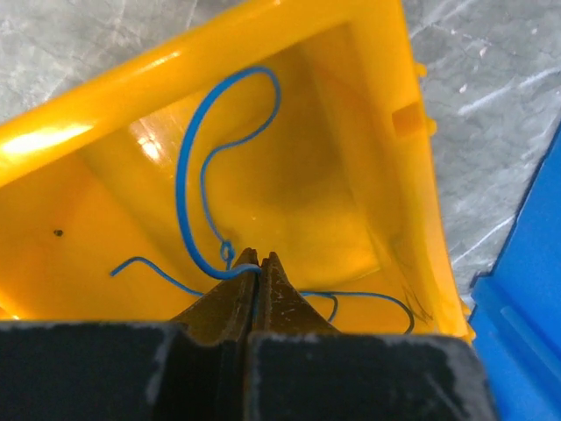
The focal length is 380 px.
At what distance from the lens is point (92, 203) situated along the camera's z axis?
144mm

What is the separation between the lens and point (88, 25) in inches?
5.18

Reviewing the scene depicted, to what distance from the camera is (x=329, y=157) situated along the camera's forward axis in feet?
0.56

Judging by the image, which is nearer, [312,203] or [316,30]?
[316,30]

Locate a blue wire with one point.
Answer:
(194, 167)

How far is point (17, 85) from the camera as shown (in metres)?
0.14

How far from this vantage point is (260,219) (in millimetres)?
183

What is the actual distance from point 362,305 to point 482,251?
0.08 metres

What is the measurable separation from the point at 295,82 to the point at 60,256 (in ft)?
0.34

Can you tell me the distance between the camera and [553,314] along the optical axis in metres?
0.18

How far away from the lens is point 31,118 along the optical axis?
7.2 cm

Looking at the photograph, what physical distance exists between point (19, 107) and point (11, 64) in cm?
1.6

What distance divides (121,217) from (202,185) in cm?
3.6

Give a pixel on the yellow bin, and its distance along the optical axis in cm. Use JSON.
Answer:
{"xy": [82, 122], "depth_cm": 7.3}

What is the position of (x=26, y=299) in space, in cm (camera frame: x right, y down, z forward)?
(-6.6, 2.3, 9.7)

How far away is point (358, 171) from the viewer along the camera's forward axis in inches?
5.64

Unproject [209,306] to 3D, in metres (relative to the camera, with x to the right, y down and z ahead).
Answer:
(-0.017, 0.022, 0.088)

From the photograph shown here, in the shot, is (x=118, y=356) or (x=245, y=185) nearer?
(x=118, y=356)
